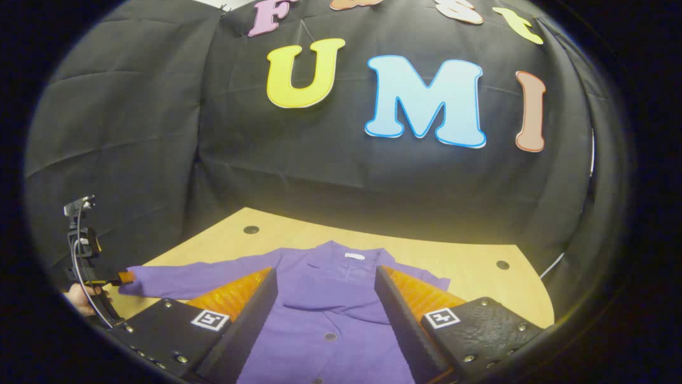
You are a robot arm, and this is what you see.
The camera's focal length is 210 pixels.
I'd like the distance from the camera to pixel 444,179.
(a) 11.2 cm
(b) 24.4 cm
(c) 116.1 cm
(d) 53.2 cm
d
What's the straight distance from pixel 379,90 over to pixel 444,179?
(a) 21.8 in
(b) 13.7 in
b
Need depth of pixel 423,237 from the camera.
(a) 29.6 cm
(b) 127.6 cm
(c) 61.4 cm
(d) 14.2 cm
c
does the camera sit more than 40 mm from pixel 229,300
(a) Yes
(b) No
a
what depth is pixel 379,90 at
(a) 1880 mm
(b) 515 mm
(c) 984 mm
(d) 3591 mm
b
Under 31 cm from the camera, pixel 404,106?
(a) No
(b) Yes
a
